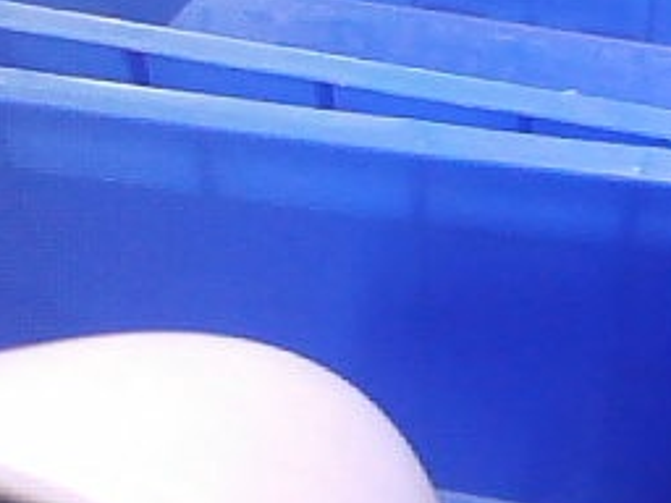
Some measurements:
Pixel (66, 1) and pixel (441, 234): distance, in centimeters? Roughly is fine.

32 cm

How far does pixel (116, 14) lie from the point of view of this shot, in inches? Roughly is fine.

28 in

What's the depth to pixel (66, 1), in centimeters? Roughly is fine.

65 cm

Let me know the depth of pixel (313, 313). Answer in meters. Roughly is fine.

0.44 m

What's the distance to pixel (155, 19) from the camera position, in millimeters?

738 mm

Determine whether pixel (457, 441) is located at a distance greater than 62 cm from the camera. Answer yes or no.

no

